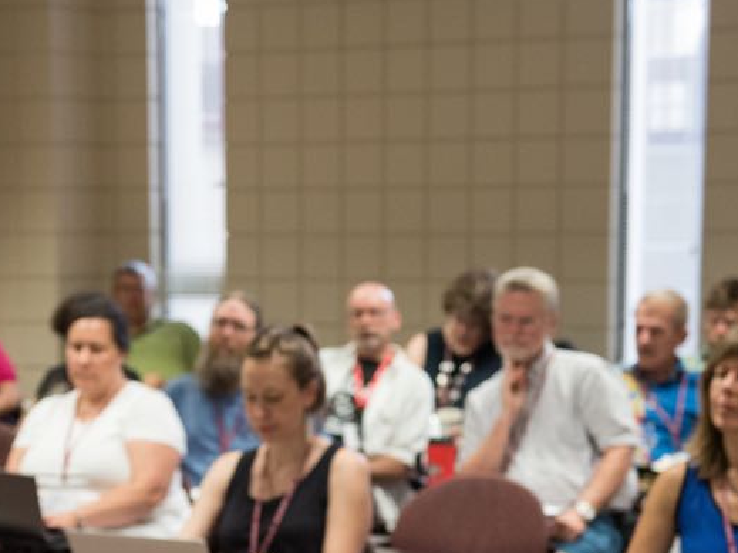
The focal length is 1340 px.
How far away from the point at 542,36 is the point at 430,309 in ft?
5.06

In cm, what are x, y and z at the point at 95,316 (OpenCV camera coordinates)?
(-92, 13, 442)

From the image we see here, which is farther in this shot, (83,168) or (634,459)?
(83,168)

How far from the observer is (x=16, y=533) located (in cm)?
387

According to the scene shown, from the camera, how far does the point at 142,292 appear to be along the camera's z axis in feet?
22.7

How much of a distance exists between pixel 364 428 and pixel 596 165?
257cm

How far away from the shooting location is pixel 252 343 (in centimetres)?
372

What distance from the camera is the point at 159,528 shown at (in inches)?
163

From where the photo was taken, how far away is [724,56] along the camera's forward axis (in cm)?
681

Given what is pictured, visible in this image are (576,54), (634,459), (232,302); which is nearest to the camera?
(634,459)

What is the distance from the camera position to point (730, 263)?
22.5 ft

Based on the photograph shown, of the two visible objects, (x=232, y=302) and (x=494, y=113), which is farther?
(x=494, y=113)

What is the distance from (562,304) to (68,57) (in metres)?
3.13

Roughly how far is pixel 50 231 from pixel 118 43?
1.19m

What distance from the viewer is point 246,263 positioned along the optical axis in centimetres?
762

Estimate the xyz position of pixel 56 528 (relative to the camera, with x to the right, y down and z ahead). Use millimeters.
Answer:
(-958, 773, 4014)

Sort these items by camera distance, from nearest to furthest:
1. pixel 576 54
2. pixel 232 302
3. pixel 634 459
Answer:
1. pixel 634 459
2. pixel 232 302
3. pixel 576 54

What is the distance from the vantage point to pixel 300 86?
24.5 ft

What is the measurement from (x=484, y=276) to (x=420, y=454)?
117 cm

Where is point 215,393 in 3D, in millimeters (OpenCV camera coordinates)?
(-600, 456, 5185)

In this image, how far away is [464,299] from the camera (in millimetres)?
5846

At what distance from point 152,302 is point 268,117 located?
4.16 ft

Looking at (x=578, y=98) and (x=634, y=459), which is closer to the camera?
(x=634, y=459)
